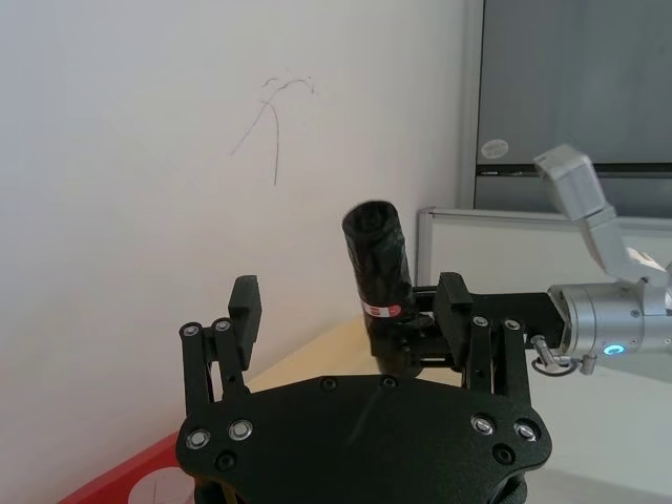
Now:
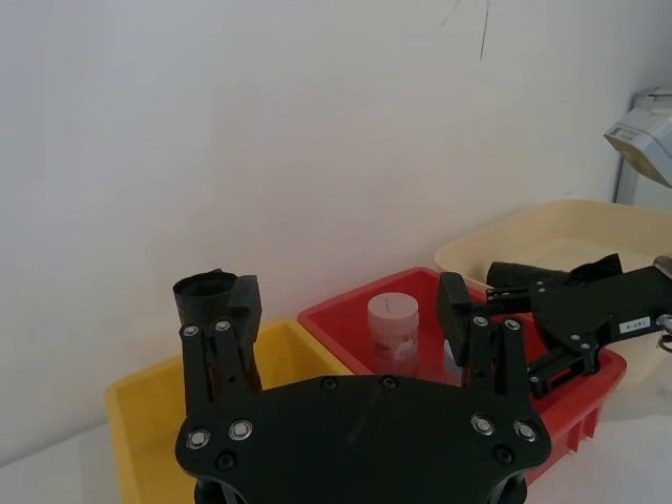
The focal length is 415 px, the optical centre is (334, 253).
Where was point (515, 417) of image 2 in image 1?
on the gripper
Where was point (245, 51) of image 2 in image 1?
out of view
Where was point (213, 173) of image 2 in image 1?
out of view
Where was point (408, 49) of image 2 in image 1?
[198, 178]
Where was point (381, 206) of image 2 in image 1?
[170, 343]
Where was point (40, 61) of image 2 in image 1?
out of view
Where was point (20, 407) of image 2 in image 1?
out of view
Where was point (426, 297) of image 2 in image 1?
hidden
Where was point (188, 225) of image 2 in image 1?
out of view
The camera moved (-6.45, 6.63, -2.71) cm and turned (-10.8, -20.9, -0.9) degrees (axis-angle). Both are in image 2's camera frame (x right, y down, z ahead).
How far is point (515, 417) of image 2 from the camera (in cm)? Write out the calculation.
Same point in image 1: it moves with the camera, so can't triangulate
Depth by eye ≈ 10.8 cm
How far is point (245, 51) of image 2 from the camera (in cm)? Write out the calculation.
Same point in image 1: out of view, so can't triangulate
Depth by eye ≈ 37.0 cm
